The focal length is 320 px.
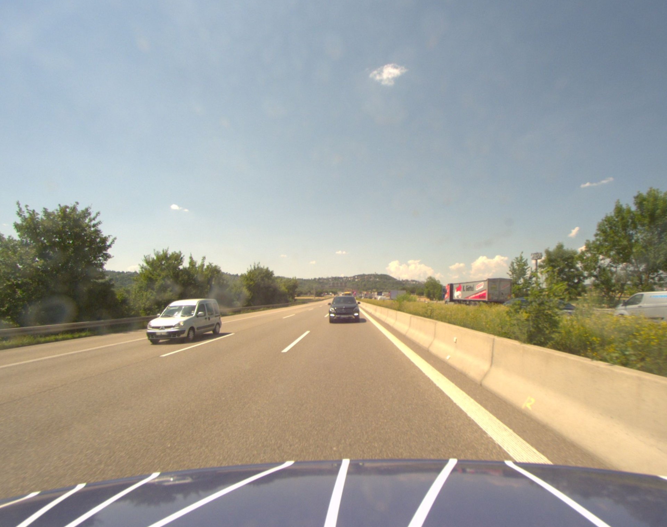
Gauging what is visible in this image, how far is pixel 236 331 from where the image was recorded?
17.4 meters

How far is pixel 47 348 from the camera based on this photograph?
43.8 feet

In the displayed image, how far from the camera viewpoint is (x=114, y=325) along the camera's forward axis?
18.8 meters

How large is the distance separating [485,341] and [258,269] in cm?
6434

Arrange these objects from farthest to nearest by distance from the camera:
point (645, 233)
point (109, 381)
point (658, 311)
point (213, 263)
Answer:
point (213, 263), point (645, 233), point (658, 311), point (109, 381)

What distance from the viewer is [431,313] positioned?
11724 mm

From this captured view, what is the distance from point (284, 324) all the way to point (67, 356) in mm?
11866

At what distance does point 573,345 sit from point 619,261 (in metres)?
37.2

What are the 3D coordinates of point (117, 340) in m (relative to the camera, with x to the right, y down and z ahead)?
(-10.44, 3.77, 15.42)

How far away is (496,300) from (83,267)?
3437 cm

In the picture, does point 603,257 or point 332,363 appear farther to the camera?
point 603,257

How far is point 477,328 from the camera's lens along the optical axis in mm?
6695

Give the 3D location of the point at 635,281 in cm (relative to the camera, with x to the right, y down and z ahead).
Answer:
(2570, 154, 2584)

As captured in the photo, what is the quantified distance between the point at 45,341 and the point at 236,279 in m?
36.9

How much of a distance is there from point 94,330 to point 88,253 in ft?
16.0

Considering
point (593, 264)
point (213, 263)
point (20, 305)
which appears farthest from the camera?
point (213, 263)

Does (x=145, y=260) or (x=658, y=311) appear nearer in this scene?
(x=658, y=311)

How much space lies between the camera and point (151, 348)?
12150mm

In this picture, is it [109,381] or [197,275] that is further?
[197,275]

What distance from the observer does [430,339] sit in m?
8.75

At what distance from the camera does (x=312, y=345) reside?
1114cm

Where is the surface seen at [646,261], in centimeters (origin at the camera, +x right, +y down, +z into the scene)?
(2517, -12, 2463)

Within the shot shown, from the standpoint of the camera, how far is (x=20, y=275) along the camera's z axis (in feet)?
58.3
